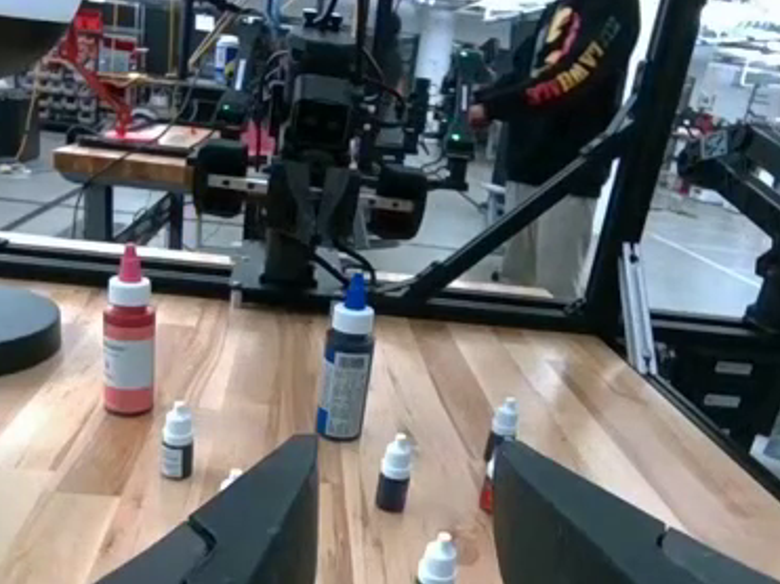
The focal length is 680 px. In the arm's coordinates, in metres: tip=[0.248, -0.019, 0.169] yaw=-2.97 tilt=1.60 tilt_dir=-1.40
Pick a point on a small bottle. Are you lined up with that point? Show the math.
Small bottle: pixel (438, 568)
Going straight down, the gripper lands: below the picture
Error right in the picture ≈ 0.044 m
Error up in the picture ≈ 0.173 m
Picture right, in the arm's axes = (cos(yaw), sin(yaw)) = (cos(-2.97), sin(-2.97)) = (-0.985, -0.171)
Picture up, in the arm's axes = (-sin(yaw), cos(yaw)) = (0.171, -0.985)
Move = error right · picture right + error up · picture up = 0.044 · (-0.985, -0.171) + 0.173 · (0.171, -0.985) = (-0.014, -0.178) m
New position = tip + move = (0.248, -0.019) + (-0.014, -0.178) = (0.234, -0.197) m
Distance to move = √((-0.014)² + (-0.178)²) = 0.179 m
Lined up (within 0.02 m)? 0.179 ≥ 0.02, so no
